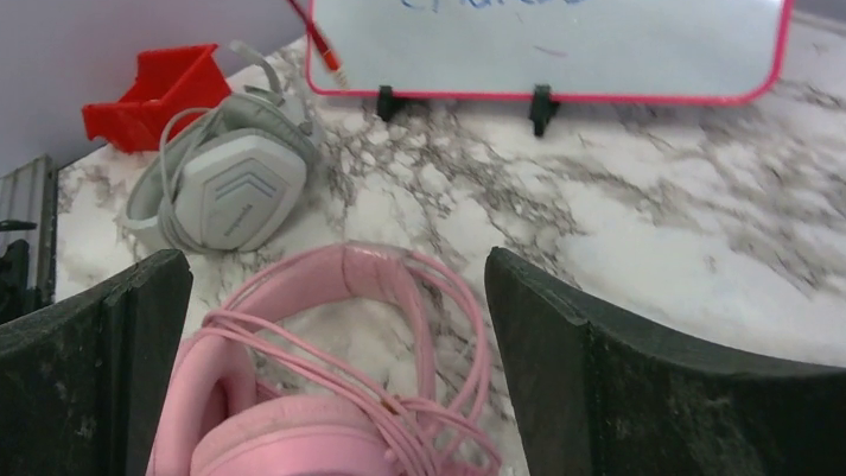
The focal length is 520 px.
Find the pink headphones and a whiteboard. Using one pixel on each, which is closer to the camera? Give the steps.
Pink headphones: at (236, 431), depth ≈ 23.1 cm
Whiteboard: at (617, 4), depth ≈ 39.9 cm
Comparison: 23.1 < 39.9
Closer to the camera: pink headphones
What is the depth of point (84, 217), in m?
0.596
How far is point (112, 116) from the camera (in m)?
0.608
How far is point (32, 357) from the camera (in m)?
0.077
